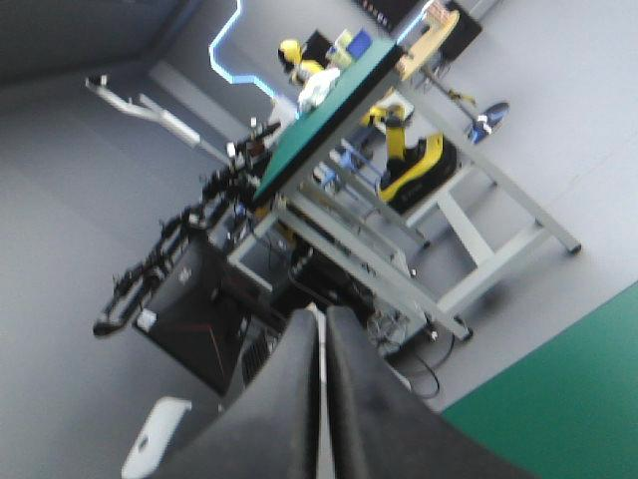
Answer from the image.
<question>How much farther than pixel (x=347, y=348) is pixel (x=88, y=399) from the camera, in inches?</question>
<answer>82.9</answer>
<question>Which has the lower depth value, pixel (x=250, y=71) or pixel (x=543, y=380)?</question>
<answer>pixel (x=543, y=380)</answer>
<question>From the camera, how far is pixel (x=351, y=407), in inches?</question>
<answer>3.0</answer>
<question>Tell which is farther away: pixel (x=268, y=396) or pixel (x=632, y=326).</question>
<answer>pixel (x=632, y=326)</answer>
